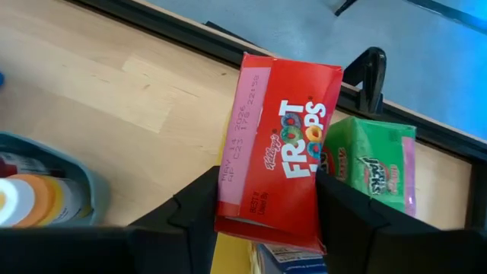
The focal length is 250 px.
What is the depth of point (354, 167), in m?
0.139
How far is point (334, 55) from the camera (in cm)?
131.5
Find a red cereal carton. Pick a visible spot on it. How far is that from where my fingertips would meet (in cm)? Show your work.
Where the fingertips would meet: at (266, 177), depth ≈ 10.9 cm
Red cereal carton: at (288, 90), depth ≈ 9.5 cm
Forward = object depth - fingertip depth = 9.5 - 10.9 = -1.4 cm
Right of the fingertips ≈ 0.7 cm
Down from the fingertips ≈ -3.6 cm
Distance = √(forward² + right² + down²) = √((-1.4)² + 0.7² + (-3.6)²) = 3.9 cm
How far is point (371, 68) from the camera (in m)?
0.268
